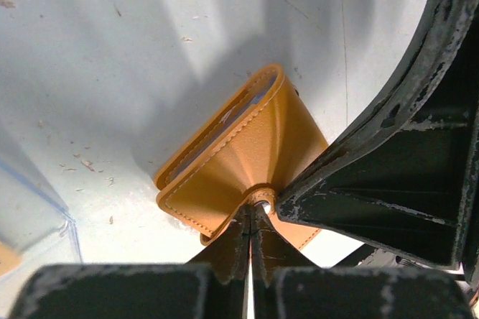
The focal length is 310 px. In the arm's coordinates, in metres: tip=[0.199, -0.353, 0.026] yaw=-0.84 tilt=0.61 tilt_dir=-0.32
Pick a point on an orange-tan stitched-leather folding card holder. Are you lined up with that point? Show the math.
Orange-tan stitched-leather folding card holder: pixel (259, 141)
Going straight down, the gripper lands at: (232, 192)
Error right in the picture ≈ 0.007 m
Error up in the picture ≈ 0.035 m
Picture right, in the arm's axes = (cos(yaw), sin(yaw)) = (cos(-0.84), sin(-0.84)) = (0.667, -0.745)
Picture up, in the arm's axes = (-sin(yaw), cos(yaw)) = (0.745, 0.667)
Move = error right * picture right + error up * picture up = 0.007 * (0.667, -0.745) + 0.035 * (0.745, 0.667) = (0.031, 0.018) m
Goal = tip + move = (0.199, -0.353) + (0.031, 0.018) = (0.230, -0.335) m
Distance to move = sqrt(0.031^2 + 0.018^2) = 0.036 m
Lined up (within 0.02 m)? 0.036 >= 0.02, so no
